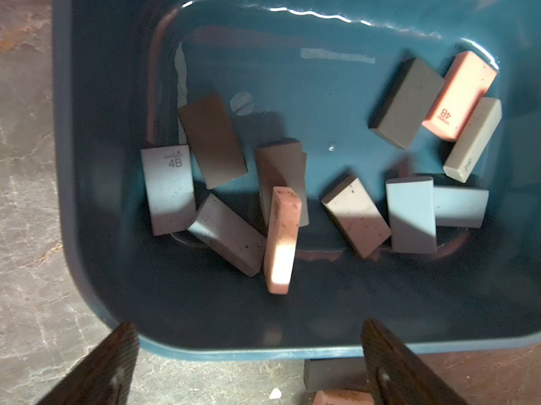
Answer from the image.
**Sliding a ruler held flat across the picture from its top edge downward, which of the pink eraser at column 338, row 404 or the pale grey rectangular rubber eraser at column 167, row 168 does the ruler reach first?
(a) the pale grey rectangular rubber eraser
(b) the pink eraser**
a

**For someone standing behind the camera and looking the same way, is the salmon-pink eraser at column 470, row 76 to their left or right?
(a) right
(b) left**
a

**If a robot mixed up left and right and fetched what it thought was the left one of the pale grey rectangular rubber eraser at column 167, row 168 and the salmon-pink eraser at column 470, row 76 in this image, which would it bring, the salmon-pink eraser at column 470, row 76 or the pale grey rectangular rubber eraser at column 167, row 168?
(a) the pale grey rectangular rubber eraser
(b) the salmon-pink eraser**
b

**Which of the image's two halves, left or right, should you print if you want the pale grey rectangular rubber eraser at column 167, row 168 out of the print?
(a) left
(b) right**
b

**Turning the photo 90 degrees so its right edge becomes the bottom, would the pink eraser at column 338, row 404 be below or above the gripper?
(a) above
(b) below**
b

